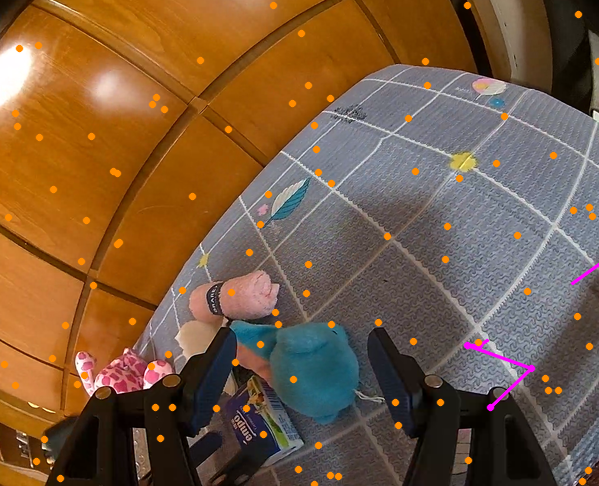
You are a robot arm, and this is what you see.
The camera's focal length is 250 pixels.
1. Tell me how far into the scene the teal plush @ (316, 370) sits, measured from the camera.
0.129m
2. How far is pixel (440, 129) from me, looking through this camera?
0.221m
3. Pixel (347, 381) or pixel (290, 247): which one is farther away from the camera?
Pixel (290, 247)
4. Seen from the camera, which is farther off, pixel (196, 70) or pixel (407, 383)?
Pixel (196, 70)
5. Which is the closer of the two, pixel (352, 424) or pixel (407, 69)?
Pixel (352, 424)
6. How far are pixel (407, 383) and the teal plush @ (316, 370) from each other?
0.072m
